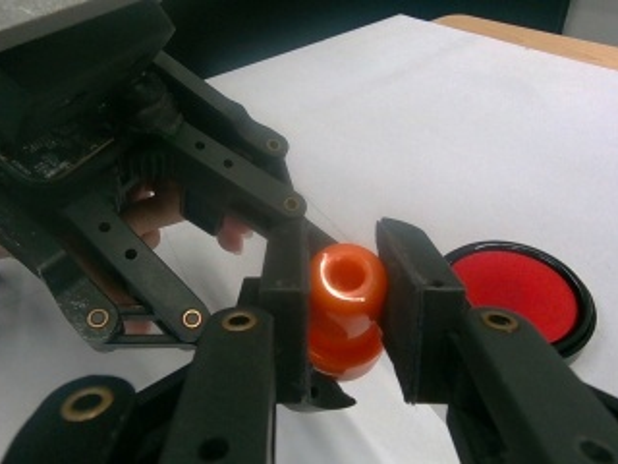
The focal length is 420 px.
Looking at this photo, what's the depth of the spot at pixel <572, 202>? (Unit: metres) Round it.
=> Measured from the camera, the spot at pixel <572, 202> is 0.25 metres away.
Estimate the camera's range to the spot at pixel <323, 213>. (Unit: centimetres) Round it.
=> Measured from the camera, the spot at pixel <323, 213> is 27 centimetres away.
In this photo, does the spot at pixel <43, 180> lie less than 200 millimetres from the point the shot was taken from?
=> Yes.
